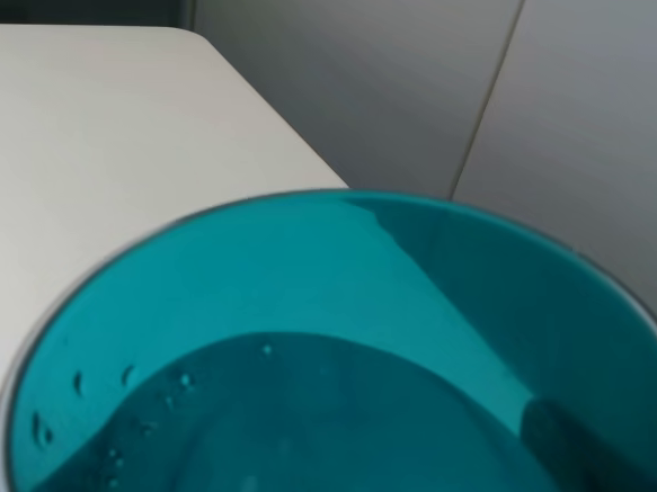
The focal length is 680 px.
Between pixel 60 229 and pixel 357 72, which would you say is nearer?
pixel 60 229

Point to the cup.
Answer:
(331, 310)

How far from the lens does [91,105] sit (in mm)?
442

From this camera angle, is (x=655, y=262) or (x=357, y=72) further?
(x=357, y=72)

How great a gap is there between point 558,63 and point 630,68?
43 millimetres

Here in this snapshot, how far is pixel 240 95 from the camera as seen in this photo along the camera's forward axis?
491 mm

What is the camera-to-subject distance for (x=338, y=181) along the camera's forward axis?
0.433 metres

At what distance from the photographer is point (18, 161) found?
38.3cm

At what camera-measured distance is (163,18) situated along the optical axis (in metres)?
0.678

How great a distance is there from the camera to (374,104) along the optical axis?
1.725ft

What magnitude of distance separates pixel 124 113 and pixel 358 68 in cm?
18.4

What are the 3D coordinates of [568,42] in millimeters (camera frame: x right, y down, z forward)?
(135, -115, 391)

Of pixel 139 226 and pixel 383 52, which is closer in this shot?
pixel 139 226

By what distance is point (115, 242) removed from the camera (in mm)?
349

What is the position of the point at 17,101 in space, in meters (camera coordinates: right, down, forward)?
(-0.193, -0.089, 0.428)

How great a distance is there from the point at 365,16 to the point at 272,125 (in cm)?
11.6

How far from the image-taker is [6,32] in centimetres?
49.4

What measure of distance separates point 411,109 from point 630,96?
0.162 metres
